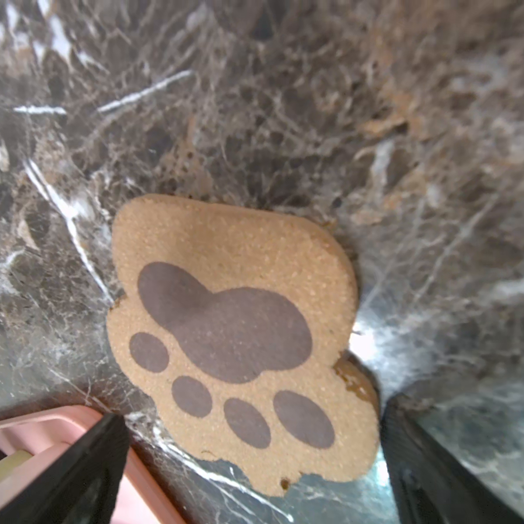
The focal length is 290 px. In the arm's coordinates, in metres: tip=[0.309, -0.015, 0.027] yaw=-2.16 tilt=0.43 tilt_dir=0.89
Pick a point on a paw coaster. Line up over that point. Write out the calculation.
Paw coaster: pixel (230, 321)
Spot straight below the gripper: (271, 395)
Offset right in the picture: about -0.016 m
Offset up in the picture: about 0.025 m
Picture right, in the arm's axes = (cos(yaw), sin(yaw)) = (cos(-2.16), sin(-2.16)) = (-0.556, -0.831)
Picture up, in the arm's axes = (-sin(yaw), cos(yaw)) = (0.831, -0.556)
Move = offset right * picture right + offset up * picture up = -0.016 * (-0.556, -0.831) + 0.025 * (0.831, -0.556) = (0.030, -0.001) m
New position = tip + move = (0.309, -0.015) + (0.030, -0.001) = (0.339, -0.016) m
Distance to move = sqrt(0.030^2 + (-0.001)^2) = 0.030 m
Lined up to begin with (within 0.02 m)? 0.030 >= 0.02, so no
